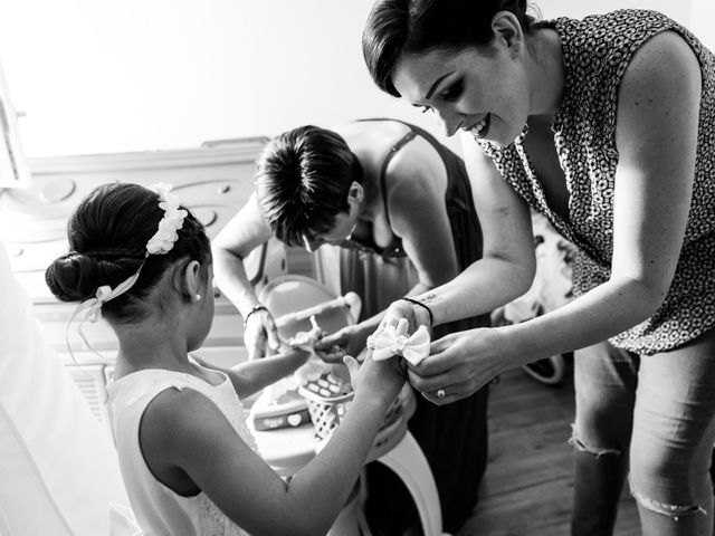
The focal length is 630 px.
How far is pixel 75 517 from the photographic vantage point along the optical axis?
1058 mm

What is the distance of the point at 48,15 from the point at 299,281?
4.50 feet

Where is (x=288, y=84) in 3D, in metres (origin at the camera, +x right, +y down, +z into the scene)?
(-0.23, -0.63, 2.17)

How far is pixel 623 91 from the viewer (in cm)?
80

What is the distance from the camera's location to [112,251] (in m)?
0.81

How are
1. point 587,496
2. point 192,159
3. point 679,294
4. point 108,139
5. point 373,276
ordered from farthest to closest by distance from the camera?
point 108,139 > point 192,159 > point 373,276 > point 587,496 > point 679,294

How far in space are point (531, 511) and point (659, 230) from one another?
1.28m

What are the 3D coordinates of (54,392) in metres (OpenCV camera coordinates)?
(-0.55, 0.23, 1.15)

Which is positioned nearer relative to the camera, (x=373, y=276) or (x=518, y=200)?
(x=518, y=200)

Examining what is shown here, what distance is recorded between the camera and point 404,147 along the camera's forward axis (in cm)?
136

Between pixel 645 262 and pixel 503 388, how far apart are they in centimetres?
182

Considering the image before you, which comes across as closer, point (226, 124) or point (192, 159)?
point (192, 159)

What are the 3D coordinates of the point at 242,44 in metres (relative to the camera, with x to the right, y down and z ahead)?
(-0.38, -0.74, 2.11)

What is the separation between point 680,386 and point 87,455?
40.8 inches

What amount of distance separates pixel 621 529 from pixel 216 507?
131cm

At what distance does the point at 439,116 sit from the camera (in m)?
0.88

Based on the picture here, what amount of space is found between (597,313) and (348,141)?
2.46ft

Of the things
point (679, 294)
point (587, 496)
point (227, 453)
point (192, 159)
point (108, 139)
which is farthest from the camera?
point (108, 139)

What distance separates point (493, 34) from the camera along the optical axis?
31.5 inches

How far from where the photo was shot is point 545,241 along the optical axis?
2.35m

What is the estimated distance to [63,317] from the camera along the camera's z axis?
166 centimetres

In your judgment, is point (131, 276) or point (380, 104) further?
point (380, 104)

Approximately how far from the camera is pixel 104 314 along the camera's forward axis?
84 cm
